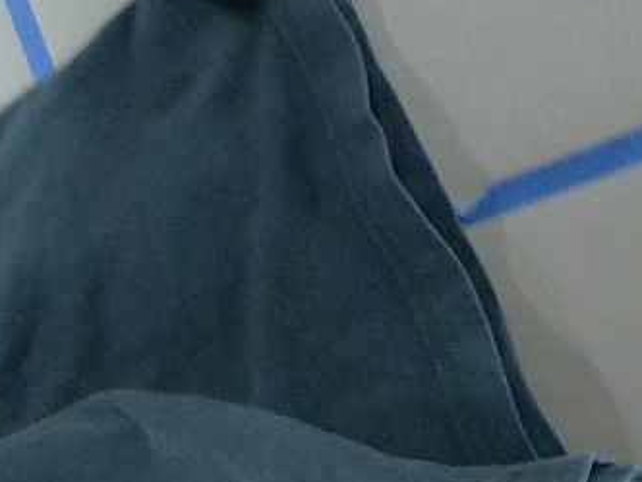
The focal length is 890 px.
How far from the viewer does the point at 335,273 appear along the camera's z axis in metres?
0.290

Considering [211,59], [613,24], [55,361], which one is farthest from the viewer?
[55,361]

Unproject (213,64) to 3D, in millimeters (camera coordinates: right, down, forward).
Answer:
(-36, -59, 298)

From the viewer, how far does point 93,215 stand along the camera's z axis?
322 millimetres

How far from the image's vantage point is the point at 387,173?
27.9cm

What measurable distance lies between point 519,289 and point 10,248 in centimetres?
18.6

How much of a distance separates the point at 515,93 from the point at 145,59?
0.128 m

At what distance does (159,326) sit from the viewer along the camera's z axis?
31.6 cm

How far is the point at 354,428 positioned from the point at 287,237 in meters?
0.065

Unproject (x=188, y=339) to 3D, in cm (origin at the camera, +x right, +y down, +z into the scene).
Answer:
(-4.5, 3.3, 31.3)

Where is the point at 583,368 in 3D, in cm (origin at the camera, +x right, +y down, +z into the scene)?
(7.9, 3.8, 27.2)

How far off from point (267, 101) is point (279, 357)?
3.31 inches

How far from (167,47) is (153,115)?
2.4 centimetres

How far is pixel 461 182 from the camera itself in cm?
27.8

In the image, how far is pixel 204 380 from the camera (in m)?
0.313

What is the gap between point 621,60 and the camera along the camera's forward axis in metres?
0.255

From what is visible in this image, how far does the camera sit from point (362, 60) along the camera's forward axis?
276 mm

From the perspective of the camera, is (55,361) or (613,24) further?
(55,361)

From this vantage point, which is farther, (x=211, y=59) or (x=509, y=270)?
(x=211, y=59)

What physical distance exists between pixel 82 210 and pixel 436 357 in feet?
0.447

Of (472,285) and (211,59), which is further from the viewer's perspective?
(211,59)

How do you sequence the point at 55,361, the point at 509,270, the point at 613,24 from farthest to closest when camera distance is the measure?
the point at 55,361, the point at 509,270, the point at 613,24

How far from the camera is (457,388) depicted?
0.281 m
